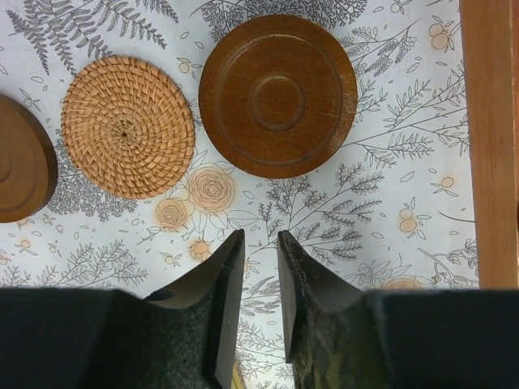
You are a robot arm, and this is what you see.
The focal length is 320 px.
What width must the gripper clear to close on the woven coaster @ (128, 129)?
10.6 centimeters
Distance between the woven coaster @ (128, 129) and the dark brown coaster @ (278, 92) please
11.6 centimeters
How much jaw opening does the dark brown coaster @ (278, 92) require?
10.8 centimeters
